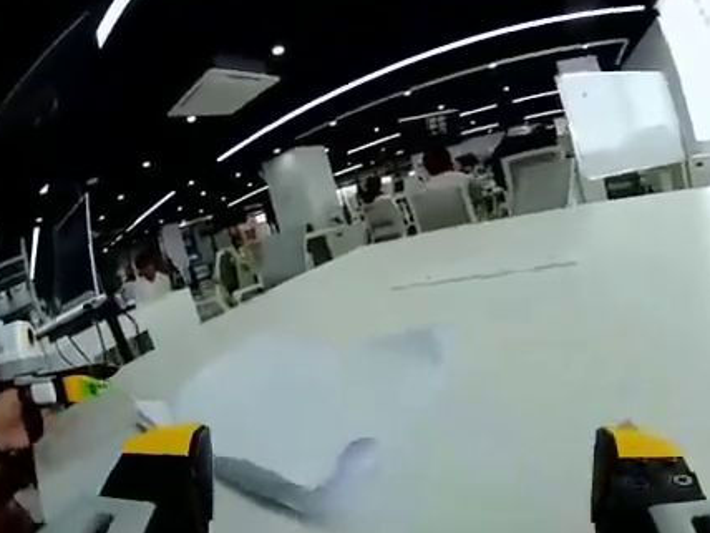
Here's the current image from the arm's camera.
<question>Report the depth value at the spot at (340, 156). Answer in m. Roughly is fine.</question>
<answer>5.90 m</answer>
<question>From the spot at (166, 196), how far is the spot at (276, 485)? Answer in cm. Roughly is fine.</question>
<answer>615 cm</answer>
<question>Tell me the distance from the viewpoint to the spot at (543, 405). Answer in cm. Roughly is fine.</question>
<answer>18 cm</answer>
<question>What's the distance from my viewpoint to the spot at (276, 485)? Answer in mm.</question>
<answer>166 mm</answer>
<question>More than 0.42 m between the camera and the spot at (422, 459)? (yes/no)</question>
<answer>No</answer>
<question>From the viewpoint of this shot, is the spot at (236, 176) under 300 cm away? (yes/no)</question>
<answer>No</answer>
